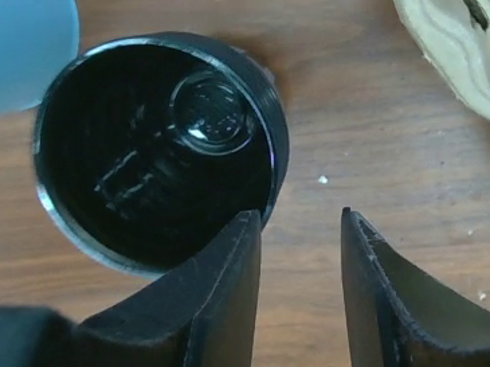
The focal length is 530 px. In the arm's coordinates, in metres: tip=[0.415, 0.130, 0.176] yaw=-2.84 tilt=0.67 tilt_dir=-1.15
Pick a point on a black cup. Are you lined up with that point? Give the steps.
Black cup: pixel (163, 133)
Spot straight below the gripper: (327, 127)
Gap right in the picture ≈ -0.077 m
Gap up in the picture ≈ 0.004 m
Picture right, in the arm's axes = (cos(yaw), sin(yaw)) = (cos(-2.84), sin(-2.84)) = (-0.955, -0.297)
Picture up, in the arm's axes = (-sin(yaw), cos(yaw)) = (0.297, -0.955)
Move = gap right × picture right + gap up × picture up = -0.077 × (-0.955, -0.297) + 0.004 × (0.297, -0.955) = (0.075, 0.019) m
Goal = tip + move = (0.415, 0.130) + (0.075, 0.019) = (0.490, 0.149) m
Distance to move = √(0.075² + 0.019²) = 0.077 m
Lined up (within 0.02 m)? 0.077 ≥ 0.02, so no
